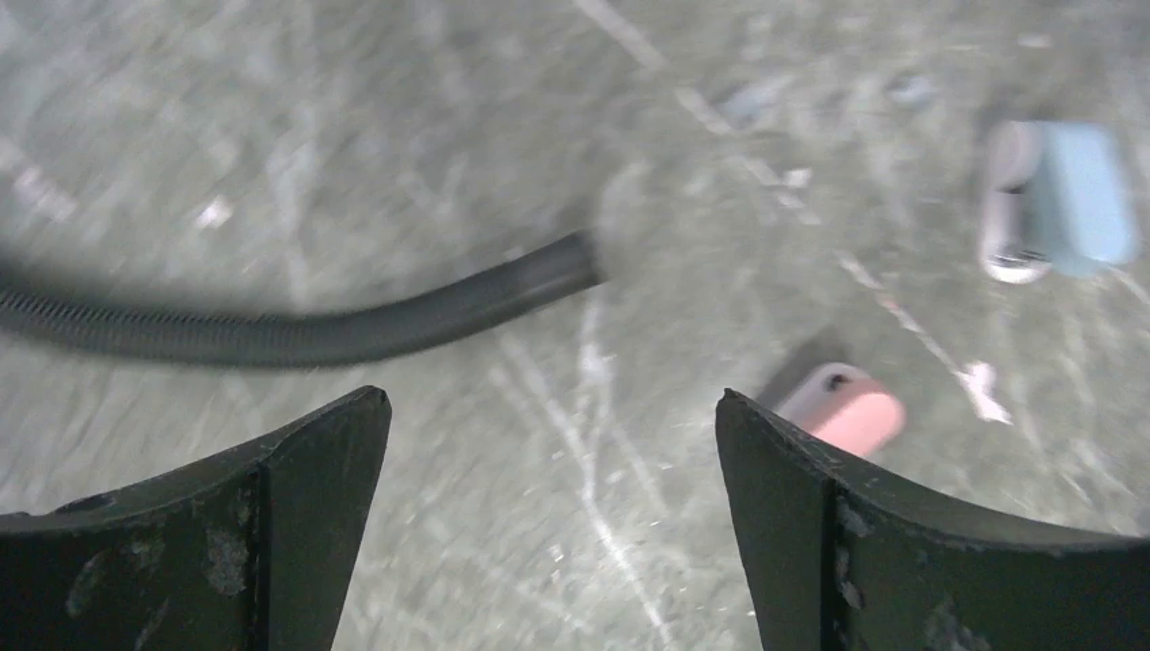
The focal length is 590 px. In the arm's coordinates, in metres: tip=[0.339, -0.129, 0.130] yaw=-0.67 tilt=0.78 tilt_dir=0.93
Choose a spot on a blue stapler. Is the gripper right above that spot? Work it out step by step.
Blue stapler: pixel (1059, 224)
Where the gripper would land: (567, 338)
Error right in the picture ≈ 0.191 m
Error up in the picture ≈ 0.052 m
Picture right, in the arm's axes = (cos(yaw), sin(yaw)) = (cos(-0.67), sin(-0.67)) = (0.784, -0.621)
Picture up, in the arm's axes = (-sin(yaw), cos(yaw)) = (0.621, 0.784)
Move = error right × picture right + error up × picture up = 0.191 × (0.784, -0.621) + 0.052 × (0.621, 0.784) = (0.182, -0.078) m
Goal = tip + move = (0.339, -0.129) + (0.182, -0.078) = (0.521, -0.207) m
Distance to move = √(0.182² + (-0.078)²) = 0.198 m
Lined up (within 0.02 m)? 0.198 ≥ 0.02, so no
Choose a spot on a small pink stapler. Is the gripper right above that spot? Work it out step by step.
Small pink stapler: pixel (840, 406)
Where the gripper would land: (567, 338)
Error right in the picture ≈ 0.111 m
Error up in the picture ≈ -0.021 m
Picture right, in the arm's axes = (cos(yaw), sin(yaw)) = (cos(-0.67), sin(-0.67)) = (0.784, -0.621)
Picture up, in the arm's axes = (-sin(yaw), cos(yaw)) = (0.621, 0.784)
Move = error right × picture right + error up × picture up = 0.111 × (0.784, -0.621) + (-0.021) × (0.621, 0.784) = (0.074, -0.085) m
Goal = tip + move = (0.339, -0.129) + (0.074, -0.085) = (0.413, -0.214) m
Distance to move = √(0.074² + (-0.085)²) = 0.113 m
Lined up (within 0.02 m)? 0.113 ≥ 0.02, so no
